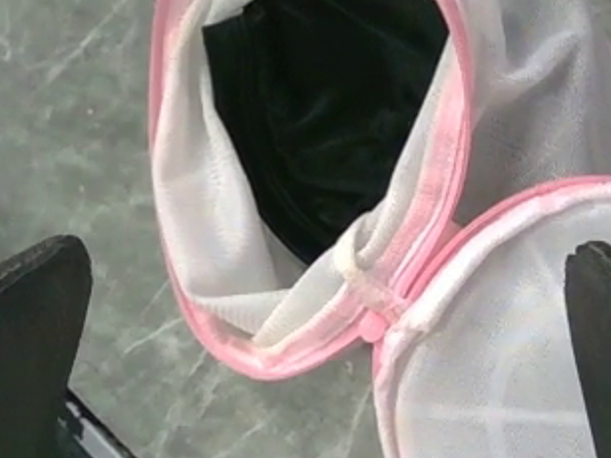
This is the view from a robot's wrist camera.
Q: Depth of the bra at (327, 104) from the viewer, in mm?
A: 345
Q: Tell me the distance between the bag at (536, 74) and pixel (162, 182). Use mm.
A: 149
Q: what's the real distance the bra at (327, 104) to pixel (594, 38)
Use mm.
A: 117
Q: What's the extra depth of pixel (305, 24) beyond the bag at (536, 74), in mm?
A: 71
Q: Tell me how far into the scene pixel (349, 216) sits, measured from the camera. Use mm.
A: 344
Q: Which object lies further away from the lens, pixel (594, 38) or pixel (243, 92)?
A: pixel (243, 92)
